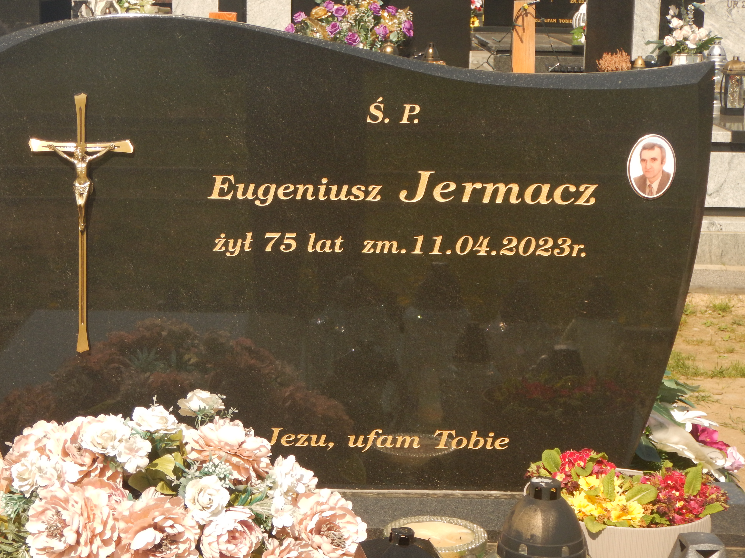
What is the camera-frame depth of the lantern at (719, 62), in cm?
720.0
